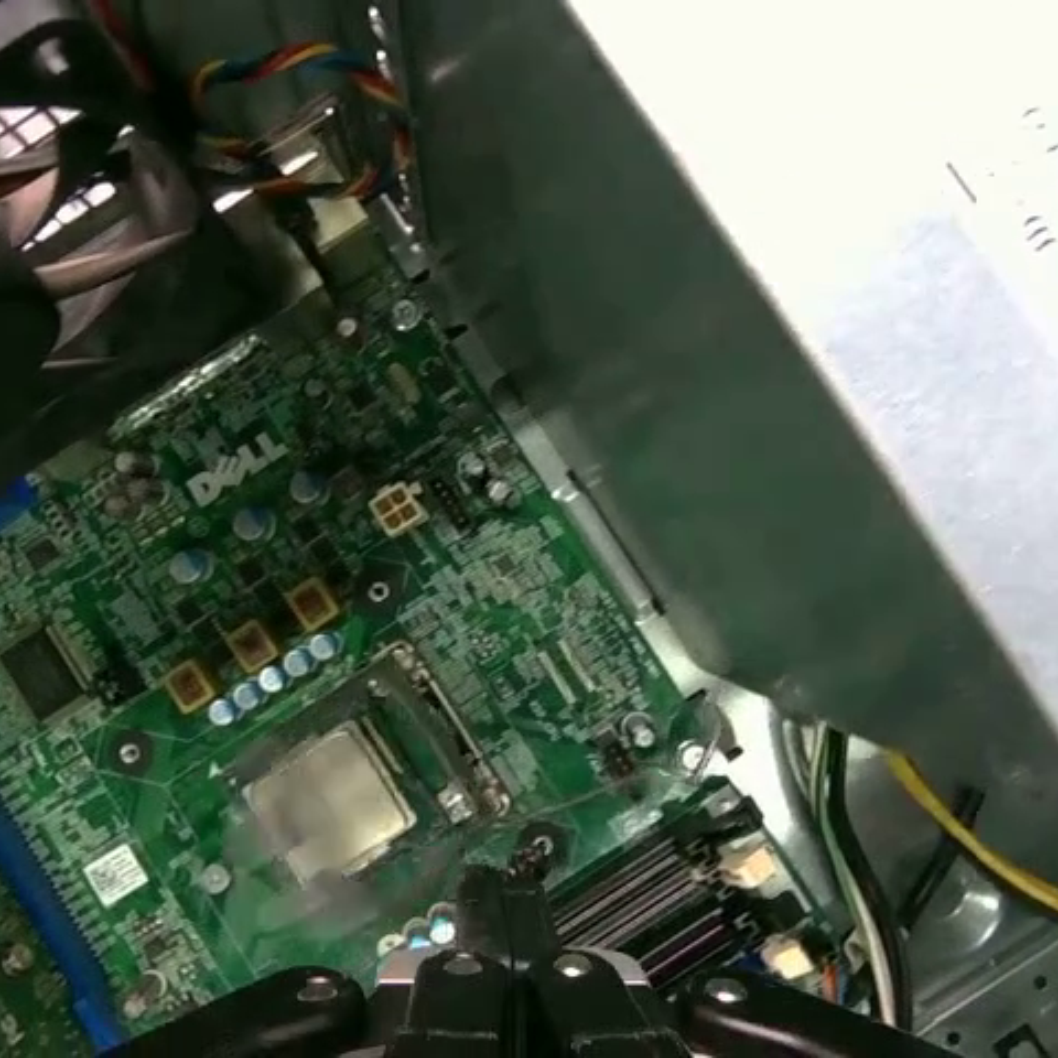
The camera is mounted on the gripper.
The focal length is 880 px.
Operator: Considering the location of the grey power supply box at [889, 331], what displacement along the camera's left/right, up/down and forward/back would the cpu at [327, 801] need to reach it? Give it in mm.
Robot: right by 69, up by 83 and back by 135
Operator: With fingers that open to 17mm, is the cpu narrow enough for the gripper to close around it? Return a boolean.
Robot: False
